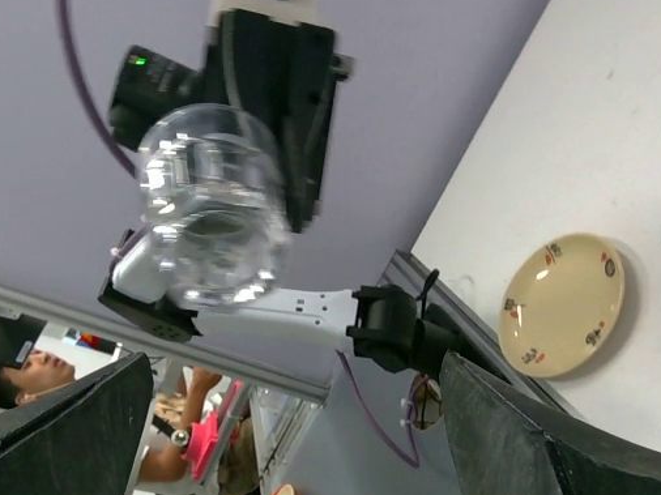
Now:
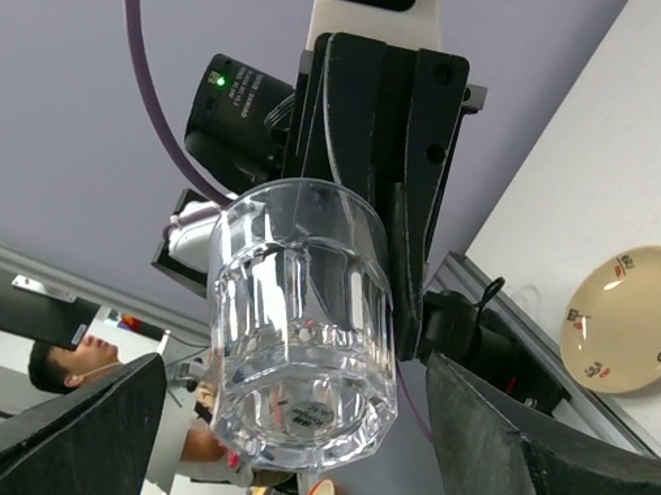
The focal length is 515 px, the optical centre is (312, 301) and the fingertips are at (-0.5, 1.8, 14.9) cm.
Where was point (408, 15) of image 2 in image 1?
[289, 1]
